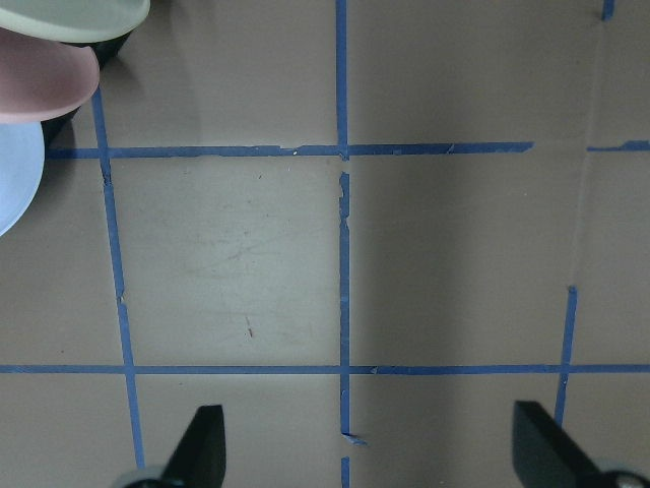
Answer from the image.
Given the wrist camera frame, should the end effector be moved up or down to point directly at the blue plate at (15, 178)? up
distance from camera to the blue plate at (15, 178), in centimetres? 44.7
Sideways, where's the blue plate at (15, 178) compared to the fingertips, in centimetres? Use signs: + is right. -31.2
